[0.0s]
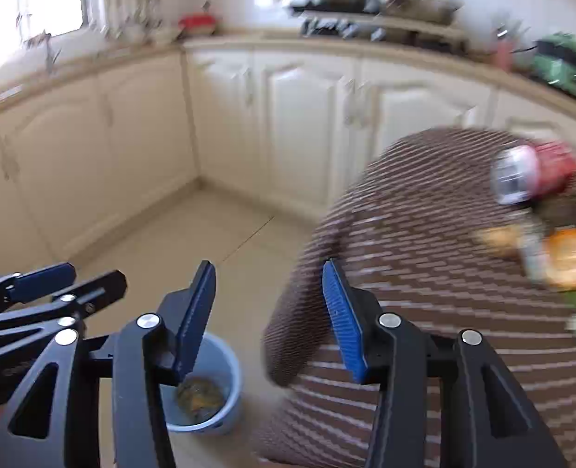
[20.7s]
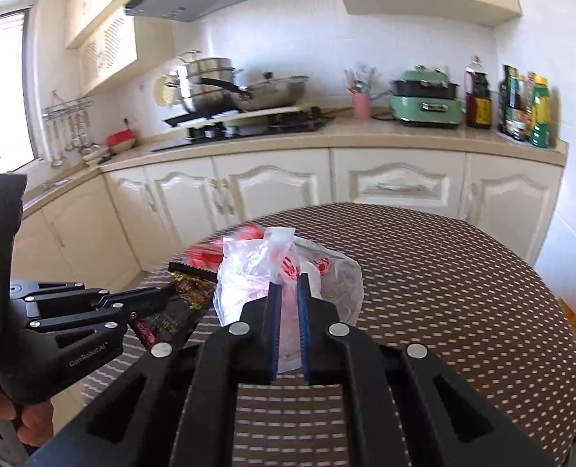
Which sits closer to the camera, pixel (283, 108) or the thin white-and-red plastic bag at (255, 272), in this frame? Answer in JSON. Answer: {"result": "thin white-and-red plastic bag at (255, 272)"}
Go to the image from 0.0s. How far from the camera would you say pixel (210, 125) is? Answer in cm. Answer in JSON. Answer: {"result_cm": 120.3}
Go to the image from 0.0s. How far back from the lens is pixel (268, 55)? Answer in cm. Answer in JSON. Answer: {"result_cm": 84.3}
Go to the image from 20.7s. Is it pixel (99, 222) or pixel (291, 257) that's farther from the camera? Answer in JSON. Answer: {"result": "pixel (99, 222)"}
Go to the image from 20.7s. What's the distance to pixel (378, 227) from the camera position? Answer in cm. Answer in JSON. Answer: {"result_cm": 37.6}
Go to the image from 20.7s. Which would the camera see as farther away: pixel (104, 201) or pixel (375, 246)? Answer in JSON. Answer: {"result": "pixel (104, 201)"}
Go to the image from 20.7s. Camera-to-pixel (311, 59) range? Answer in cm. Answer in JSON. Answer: {"result_cm": 100.3}
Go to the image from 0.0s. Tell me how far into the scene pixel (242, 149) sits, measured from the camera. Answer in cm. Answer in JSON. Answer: {"result_cm": 118.3}
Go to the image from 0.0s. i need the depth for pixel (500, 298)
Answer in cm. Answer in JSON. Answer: {"result_cm": 13.9}
